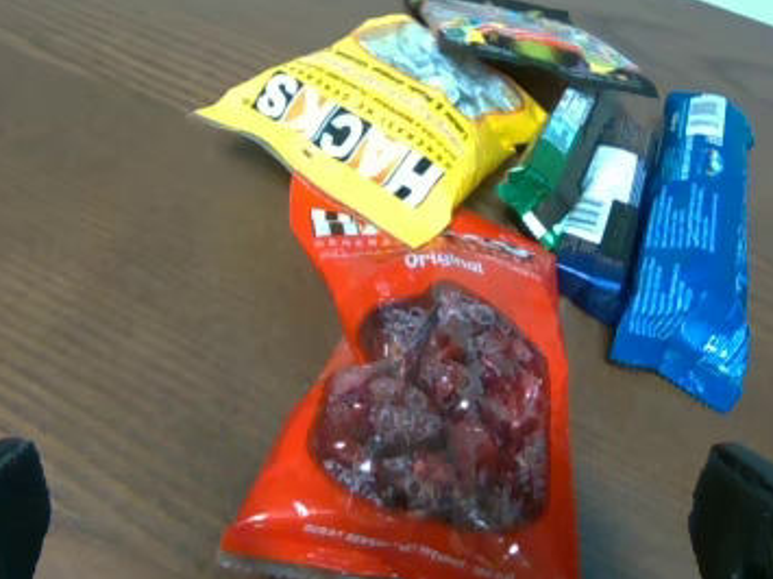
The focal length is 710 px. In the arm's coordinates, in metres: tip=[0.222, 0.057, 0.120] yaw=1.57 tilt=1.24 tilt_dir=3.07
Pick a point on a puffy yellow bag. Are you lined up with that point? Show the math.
Puffy yellow bag: at (390, 118)
Going straight down, the gripper lands: below the image
Gap right in the image ≈ 0.027 m
Gap up in the image ≈ 0.193 m
Image right, in the arm's axes = (cos(yaw), sin(yaw)) = (cos(1.57), sin(1.57)) = (0.001, 1.000)
Image up, in the arm's axes = (-sin(yaw), cos(yaw)) = (-1.000, 0.001)
Move = gap right × image right + gap up × image up = 0.027 × (0.001, 1.000) + 0.193 × (-1.000, 0.001) = (-0.193, 0.027) m
Goal = tip + move = (0.222, 0.057) + (-0.193, 0.027) = (0.029, 0.084) m
Length of the move = √((-0.193)² + 0.027²) = 0.195 m
Lined up (within 0.02 m)? 0.195 ≥ 0.02, so no
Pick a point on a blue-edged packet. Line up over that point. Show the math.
Blue-edged packet: at (680, 334)
Going straight down, the gripper lands: below the image
Gap right in the image ≈ 0.147 m
Gap up in the image ≈ 0.121 m
Image right, in the arm's axes = (cos(yaw), sin(yaw)) = (cos(1.57), sin(1.57)) = (0.001, 1.000)
Image up, in the arm's axes = (-sin(yaw), cos(yaw)) = (-1.000, 0.001)
Move = gap right × image right + gap up × image up = 0.147 × (0.001, 1.000) + 0.121 × (-1.000, 0.001) = (-0.121, 0.147) m
Goal = tip + move = (0.222, 0.057) + (-0.121, 0.147) = (0.101, 0.204) m
Length of the move = √((-0.121)² + 0.147²) = 0.190 m
Lined up before moving (within 0.02 m)? 0.190 ≥ 0.02, so no
